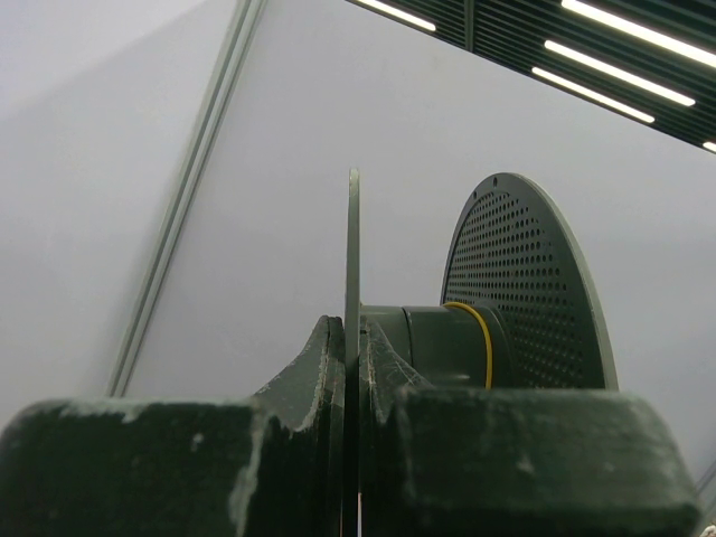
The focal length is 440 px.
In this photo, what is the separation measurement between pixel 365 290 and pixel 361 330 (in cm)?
66.3

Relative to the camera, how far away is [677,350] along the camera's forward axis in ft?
2.243

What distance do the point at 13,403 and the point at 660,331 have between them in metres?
1.030

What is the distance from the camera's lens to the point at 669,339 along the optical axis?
68.3 centimetres

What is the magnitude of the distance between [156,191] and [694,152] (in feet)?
2.847

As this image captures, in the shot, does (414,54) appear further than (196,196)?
No

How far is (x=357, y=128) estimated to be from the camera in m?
0.753

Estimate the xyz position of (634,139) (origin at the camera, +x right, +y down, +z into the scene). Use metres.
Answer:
(0.415, -0.198, 0.654)

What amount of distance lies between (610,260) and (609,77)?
296.8cm

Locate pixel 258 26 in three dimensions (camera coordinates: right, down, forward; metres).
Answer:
(-0.175, -0.428, 0.762)

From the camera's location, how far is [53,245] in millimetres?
624

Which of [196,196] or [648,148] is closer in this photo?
[648,148]

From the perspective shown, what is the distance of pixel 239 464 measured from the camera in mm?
31

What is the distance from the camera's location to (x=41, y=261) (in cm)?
61.7

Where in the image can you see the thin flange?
(354, 281)

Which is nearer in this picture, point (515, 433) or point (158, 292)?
point (515, 433)

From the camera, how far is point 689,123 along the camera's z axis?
280.6 centimetres

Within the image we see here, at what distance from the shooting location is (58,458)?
1.22 inches
